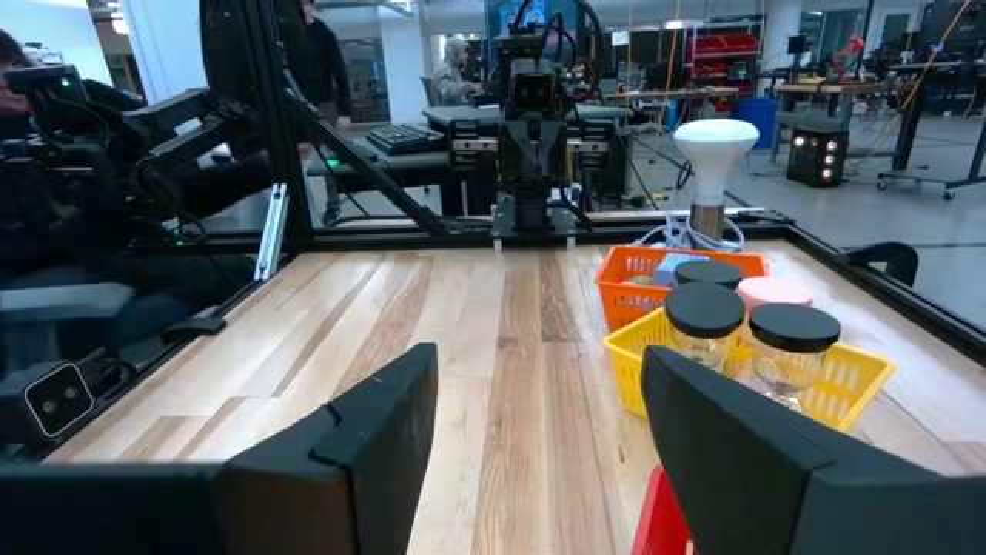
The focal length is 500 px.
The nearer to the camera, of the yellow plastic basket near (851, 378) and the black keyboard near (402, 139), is the yellow plastic basket.
